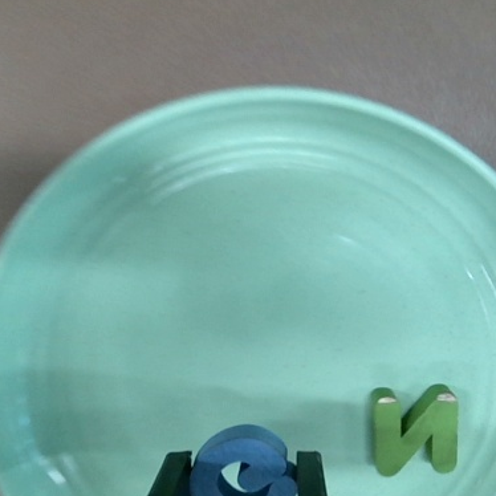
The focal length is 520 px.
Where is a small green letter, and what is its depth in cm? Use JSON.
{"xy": [430, 423], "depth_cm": 18.0}
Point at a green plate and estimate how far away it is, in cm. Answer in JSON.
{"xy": [260, 256], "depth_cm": 17.5}
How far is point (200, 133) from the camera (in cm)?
15.6
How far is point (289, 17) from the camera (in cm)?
16.1
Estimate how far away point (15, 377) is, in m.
0.175
